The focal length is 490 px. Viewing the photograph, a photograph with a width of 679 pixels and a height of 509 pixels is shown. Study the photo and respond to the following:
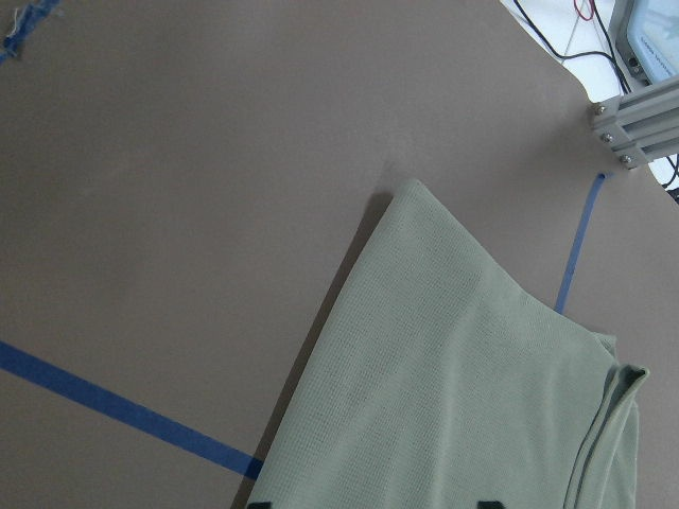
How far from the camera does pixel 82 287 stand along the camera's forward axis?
0.763ft

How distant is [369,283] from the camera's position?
0.315 metres

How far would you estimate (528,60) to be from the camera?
1.392ft

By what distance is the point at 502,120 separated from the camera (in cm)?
39.8

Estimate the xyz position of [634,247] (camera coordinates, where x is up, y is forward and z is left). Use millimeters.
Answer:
(9, 472, -283)

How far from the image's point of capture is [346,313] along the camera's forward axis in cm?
30.4

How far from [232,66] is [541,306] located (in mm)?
290

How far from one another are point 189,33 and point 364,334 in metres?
0.202

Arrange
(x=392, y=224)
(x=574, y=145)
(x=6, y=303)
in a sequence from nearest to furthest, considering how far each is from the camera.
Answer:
(x=6, y=303) < (x=392, y=224) < (x=574, y=145)

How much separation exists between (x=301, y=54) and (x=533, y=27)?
0.426m

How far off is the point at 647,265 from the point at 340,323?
352 millimetres

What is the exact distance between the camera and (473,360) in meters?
0.351

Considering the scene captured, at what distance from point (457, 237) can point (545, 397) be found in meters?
0.147

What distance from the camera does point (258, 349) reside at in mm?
272

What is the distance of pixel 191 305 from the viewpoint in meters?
0.257

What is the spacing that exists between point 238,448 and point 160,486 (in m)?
0.041

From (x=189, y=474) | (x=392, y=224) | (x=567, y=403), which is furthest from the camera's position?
(x=567, y=403)

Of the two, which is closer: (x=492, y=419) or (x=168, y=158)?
(x=168, y=158)

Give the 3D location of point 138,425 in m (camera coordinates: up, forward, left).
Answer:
(-0.081, 0.237, 0.097)

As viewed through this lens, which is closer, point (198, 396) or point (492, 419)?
point (198, 396)

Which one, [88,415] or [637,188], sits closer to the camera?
[88,415]

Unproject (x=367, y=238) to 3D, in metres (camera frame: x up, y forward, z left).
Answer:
(0.013, 0.318, -0.018)

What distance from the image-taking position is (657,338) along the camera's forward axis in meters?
0.474
